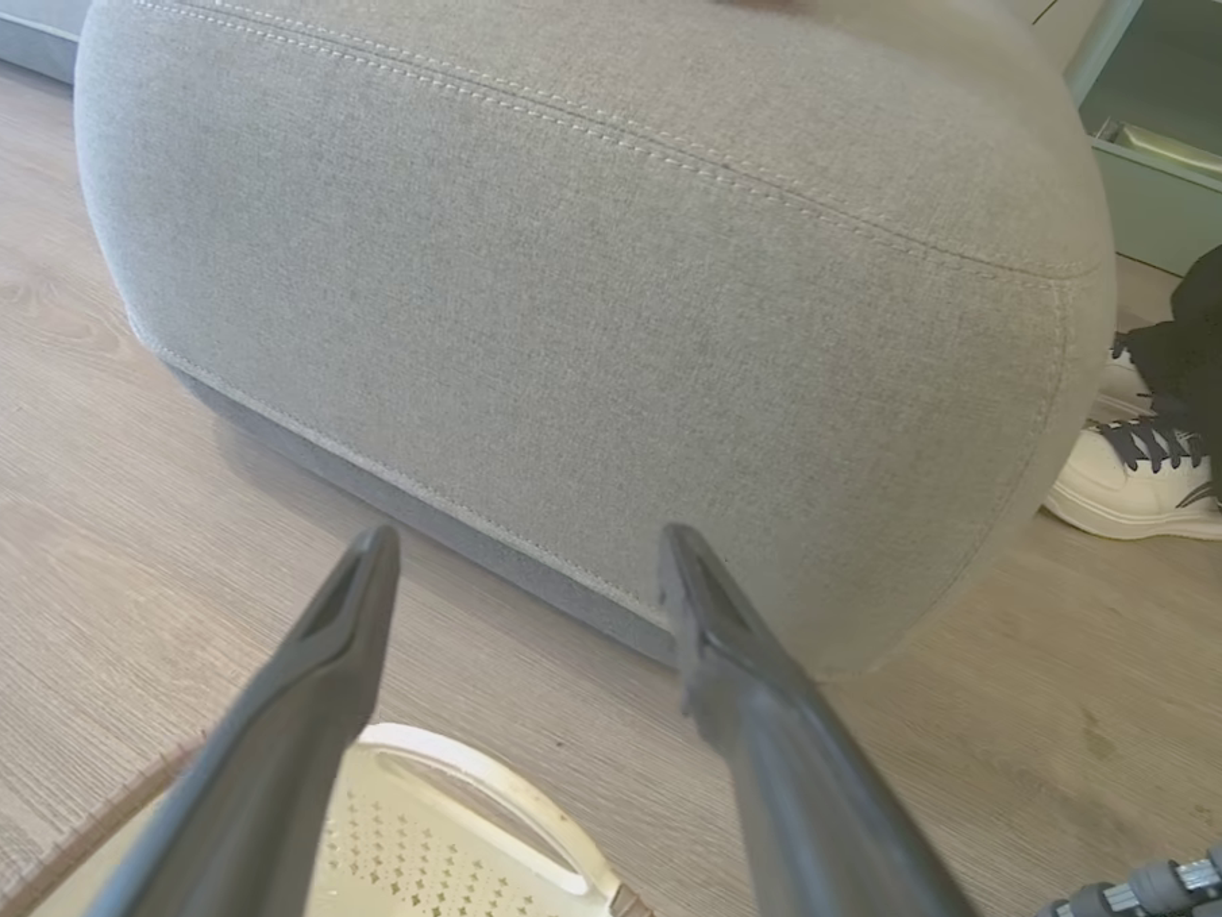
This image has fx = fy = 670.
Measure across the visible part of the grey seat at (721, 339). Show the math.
Actual size ≈ 54.0 cm
Endpoints: (141, 339), (1109, 339)
Size in pixels = 1109 - 141 = 968 px
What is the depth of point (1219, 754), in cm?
49.4
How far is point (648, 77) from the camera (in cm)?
25.8
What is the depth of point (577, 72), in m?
0.26
